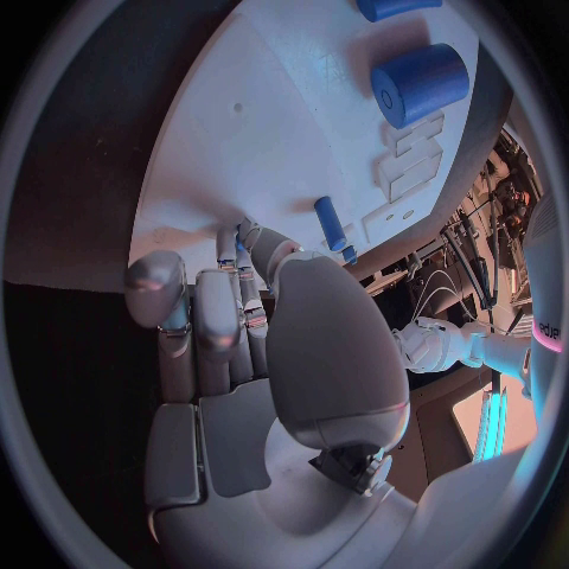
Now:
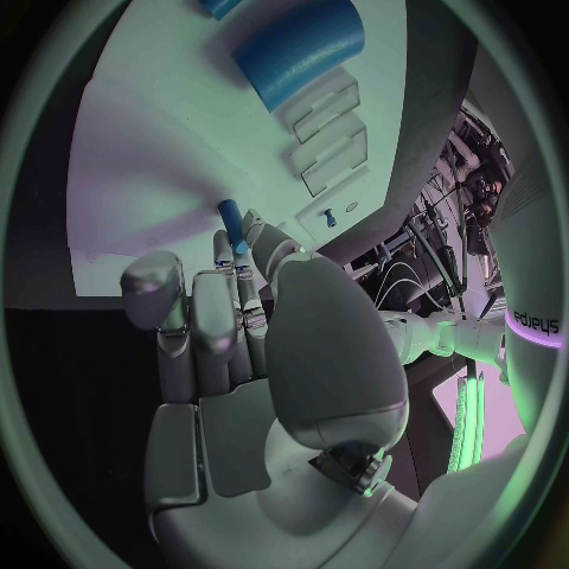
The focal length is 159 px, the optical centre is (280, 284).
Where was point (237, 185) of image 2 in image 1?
[331, 183]
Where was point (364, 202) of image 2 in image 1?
[418, 210]
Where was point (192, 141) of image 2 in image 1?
[312, 131]
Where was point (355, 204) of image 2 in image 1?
[411, 212]
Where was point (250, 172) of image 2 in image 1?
[346, 173]
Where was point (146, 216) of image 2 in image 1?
[238, 197]
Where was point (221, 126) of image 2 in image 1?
[339, 124]
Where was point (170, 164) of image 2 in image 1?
[284, 147]
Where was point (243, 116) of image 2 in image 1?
[358, 122]
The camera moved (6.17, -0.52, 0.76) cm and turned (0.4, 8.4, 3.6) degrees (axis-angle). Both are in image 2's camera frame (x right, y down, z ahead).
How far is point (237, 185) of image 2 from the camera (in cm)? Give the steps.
In image 1: (331, 183)
Lens distortion: too large to triangulate
Depth ≈ 13.0 cm
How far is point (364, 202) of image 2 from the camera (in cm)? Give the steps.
In image 1: (418, 210)
Lens distortion: too large to triangulate
Depth ≈ 24.5 cm
